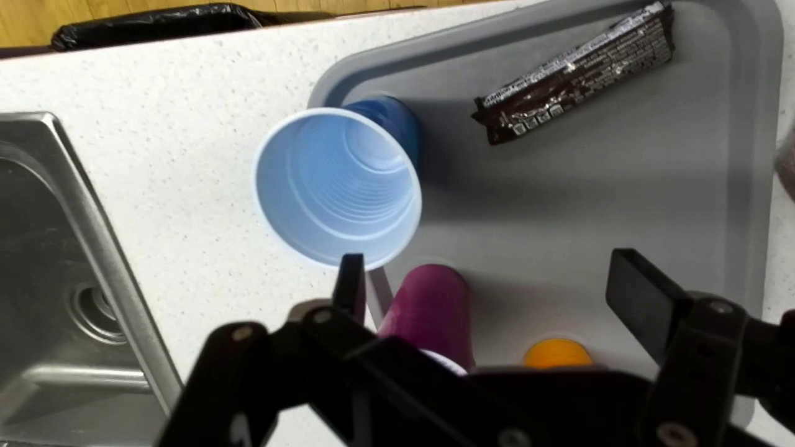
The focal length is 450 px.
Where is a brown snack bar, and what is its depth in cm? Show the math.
Location: (630, 48)
Opposite edges: (566, 51), (589, 97)
Size in pixels = √((589 − 566)² + (97 − 51)²) = 51 px
Actual size ≈ 3.2 cm
Distance from the camera = focal length × actual size / size in pixels = 450 × 3.2 / 51 = 28.2 cm
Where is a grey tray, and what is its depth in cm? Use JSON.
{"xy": [641, 172], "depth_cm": 32.7}
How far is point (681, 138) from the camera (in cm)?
31.2
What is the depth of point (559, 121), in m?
0.32
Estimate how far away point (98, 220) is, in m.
0.43
